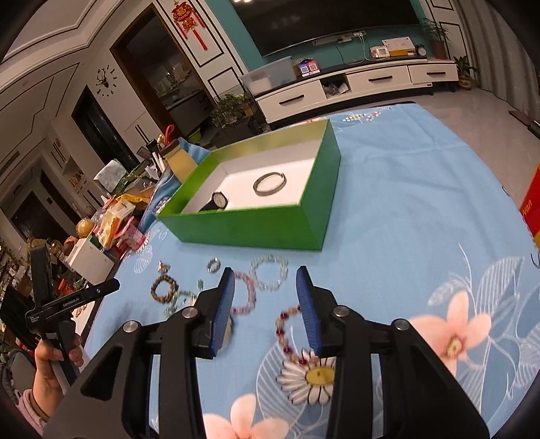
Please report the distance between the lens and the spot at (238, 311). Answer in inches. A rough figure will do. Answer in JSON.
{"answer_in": 9}
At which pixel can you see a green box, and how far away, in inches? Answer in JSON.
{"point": [256, 232], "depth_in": 10}
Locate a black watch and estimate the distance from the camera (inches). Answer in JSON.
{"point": [216, 201], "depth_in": 15}
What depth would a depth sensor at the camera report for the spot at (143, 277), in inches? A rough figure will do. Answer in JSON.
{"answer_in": 14}
